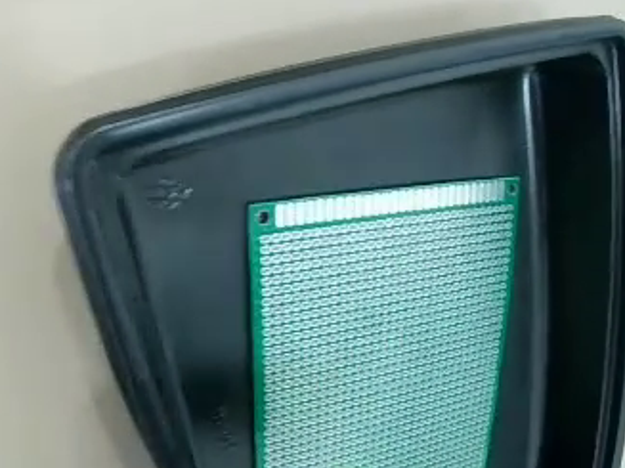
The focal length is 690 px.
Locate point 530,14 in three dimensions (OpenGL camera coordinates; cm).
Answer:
(5.9, 5.9, -17.3)

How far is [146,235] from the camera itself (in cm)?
13.6

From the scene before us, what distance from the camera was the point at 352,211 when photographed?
0.158 meters

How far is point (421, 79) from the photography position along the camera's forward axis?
126mm

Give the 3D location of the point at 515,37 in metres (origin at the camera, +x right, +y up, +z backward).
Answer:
(0.042, 0.040, -0.134)

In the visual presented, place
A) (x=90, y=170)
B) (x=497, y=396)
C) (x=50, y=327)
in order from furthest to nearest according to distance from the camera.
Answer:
1. (x=497, y=396)
2. (x=50, y=327)
3. (x=90, y=170)

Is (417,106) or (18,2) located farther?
(417,106)

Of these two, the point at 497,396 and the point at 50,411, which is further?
the point at 497,396

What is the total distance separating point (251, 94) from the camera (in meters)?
0.109

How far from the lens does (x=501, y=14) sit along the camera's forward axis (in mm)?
168

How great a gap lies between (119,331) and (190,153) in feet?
0.142

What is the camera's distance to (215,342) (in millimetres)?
150

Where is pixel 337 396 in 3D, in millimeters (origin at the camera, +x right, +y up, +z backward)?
(7, -41, -170)

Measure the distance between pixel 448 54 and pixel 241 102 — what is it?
0.143 feet

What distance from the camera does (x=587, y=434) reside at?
0.194 metres

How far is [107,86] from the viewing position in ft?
0.416

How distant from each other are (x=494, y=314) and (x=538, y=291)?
0.016m

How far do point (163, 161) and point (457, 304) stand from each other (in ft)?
0.291

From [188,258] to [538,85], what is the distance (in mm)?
101

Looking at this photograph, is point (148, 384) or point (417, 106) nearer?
point (148, 384)

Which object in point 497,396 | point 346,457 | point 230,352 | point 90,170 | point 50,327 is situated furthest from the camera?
point 497,396

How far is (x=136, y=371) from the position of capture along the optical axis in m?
0.112

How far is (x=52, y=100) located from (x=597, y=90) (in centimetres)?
12.3
